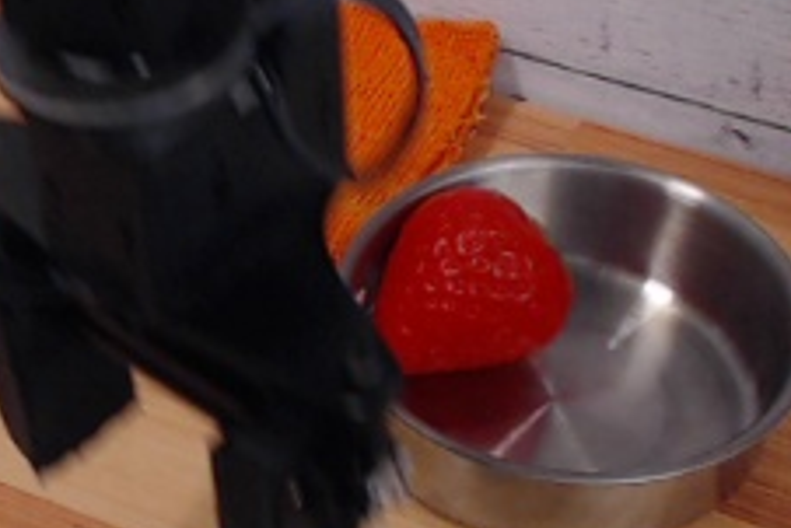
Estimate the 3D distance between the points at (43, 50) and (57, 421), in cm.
10.5
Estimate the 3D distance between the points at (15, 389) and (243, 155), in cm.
7.9
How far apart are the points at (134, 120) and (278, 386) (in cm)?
5.6
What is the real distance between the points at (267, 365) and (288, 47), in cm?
4.9
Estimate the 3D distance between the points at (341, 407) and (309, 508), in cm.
1.9
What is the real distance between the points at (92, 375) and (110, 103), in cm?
10.6
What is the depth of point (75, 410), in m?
0.403
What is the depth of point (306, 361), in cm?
32.5
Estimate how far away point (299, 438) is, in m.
0.334
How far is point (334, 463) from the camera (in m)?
0.336
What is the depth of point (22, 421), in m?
0.396
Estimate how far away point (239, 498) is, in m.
0.346
